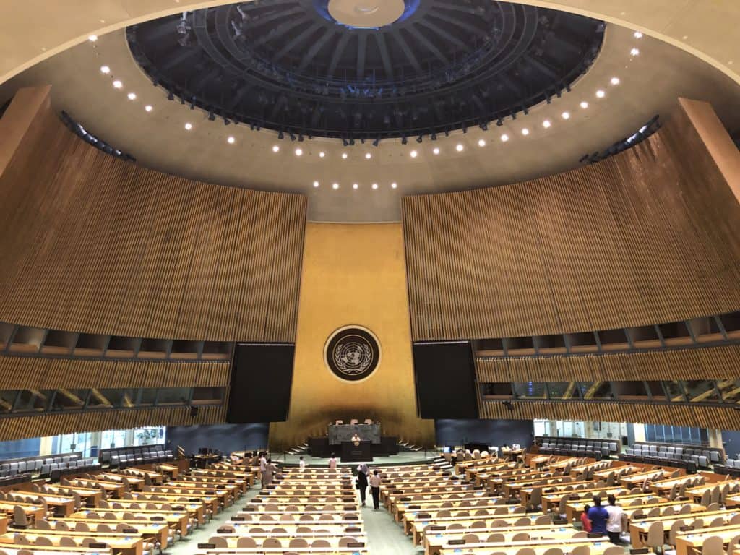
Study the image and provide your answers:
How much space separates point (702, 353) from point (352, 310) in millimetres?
13643

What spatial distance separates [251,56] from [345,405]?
14717 millimetres

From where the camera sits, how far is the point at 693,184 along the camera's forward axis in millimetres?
14164

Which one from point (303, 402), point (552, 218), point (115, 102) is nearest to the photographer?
point (115, 102)

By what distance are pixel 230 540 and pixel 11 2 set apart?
6957 millimetres

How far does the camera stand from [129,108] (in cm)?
1619

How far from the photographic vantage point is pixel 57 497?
11.3 meters

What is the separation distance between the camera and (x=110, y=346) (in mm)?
18578

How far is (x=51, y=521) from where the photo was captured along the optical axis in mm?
9133

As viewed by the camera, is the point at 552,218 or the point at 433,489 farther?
the point at 552,218

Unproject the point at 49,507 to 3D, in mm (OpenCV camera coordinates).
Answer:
(-6451, 4633, 10875)

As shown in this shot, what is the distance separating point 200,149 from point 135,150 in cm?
209

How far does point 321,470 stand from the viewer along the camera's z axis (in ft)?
58.3

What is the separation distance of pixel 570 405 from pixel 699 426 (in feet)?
15.1

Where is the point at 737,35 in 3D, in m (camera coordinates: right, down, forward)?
(3.19, -2.11, 4.70)

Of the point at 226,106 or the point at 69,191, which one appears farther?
the point at 226,106

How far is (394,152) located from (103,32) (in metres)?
15.7

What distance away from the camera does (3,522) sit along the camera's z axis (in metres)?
8.70

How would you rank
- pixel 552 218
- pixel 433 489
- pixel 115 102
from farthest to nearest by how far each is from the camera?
pixel 552 218 > pixel 115 102 > pixel 433 489

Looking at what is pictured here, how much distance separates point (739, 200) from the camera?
40.8ft

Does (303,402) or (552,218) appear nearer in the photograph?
(552,218)

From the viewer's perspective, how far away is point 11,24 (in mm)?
4430

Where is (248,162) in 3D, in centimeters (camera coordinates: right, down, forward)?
(-446, -425, 1992)
